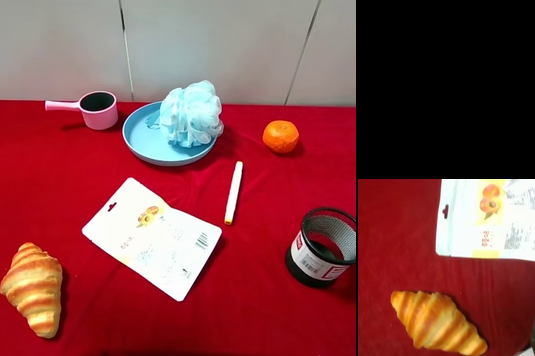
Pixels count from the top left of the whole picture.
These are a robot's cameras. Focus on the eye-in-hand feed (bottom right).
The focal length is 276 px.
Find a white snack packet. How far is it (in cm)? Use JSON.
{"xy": [495, 214], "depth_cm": 41.6}
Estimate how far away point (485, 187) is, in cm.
41.8
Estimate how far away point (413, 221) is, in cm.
44.3
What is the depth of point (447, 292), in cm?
43.0
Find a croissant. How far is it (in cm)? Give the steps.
Location: (438, 321)
Edge pixels: (435, 349), (443, 294)
Apparent span = sqrt((443 - 435)^2 + (349 - 294)^2) = 56 px
Physical span ≈ 7.8 cm
Depth = focal length * physical span / apparent span = 276 * 7.8 / 56 = 38.4 cm
